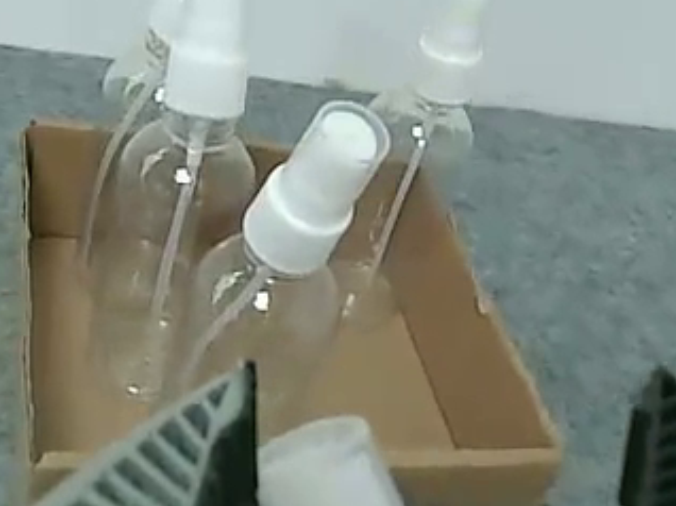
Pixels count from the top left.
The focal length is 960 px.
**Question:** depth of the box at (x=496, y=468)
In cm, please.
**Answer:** It's roughly 28.6 cm from the lens.

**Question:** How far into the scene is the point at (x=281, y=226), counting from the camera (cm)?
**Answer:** It's 24.3 cm away.

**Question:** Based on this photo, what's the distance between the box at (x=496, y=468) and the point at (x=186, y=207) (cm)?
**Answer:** I'd say 12.6 cm.

